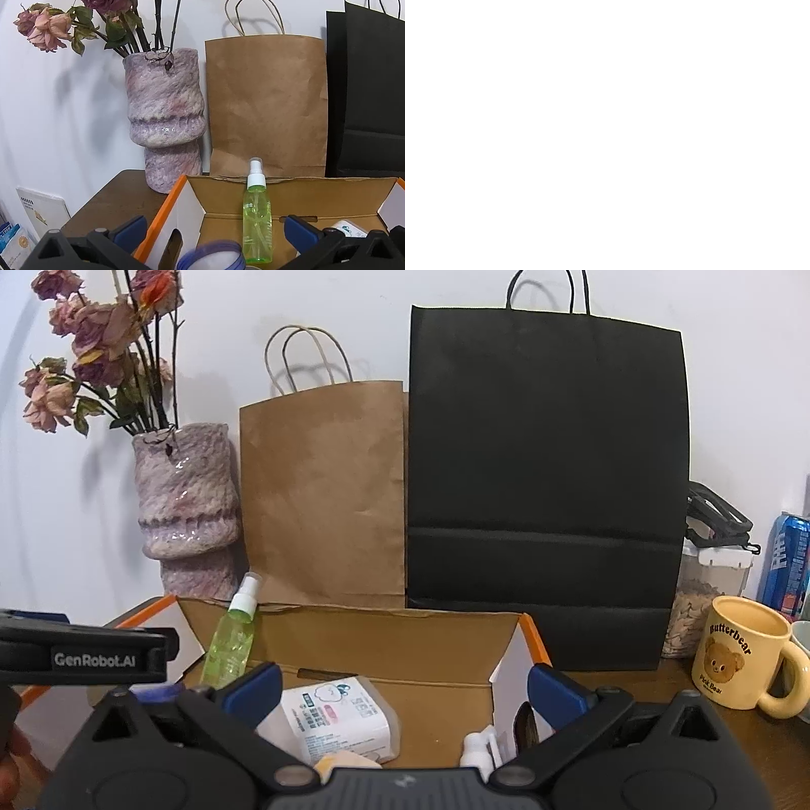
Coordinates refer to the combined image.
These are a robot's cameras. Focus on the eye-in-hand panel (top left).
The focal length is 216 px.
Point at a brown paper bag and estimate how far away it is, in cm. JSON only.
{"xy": [265, 101], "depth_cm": 32.6}
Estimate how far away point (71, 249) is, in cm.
6.8
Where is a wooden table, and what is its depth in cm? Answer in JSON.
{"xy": [114, 199], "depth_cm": 36.1}
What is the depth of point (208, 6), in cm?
32.8
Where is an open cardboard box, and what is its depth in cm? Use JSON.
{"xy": [301, 199], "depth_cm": 28.0}
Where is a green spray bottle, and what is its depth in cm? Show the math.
Location: (257, 216)
Opposite edges: (242, 211), (271, 211)
Apparent size = 271 − 242 = 29 px
Real size ≈ 3.2 cm
Distance from the camera = focal length × real size / apparent size = 216 × 3.2 / 29 = 23.8 cm
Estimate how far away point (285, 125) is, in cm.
32.8
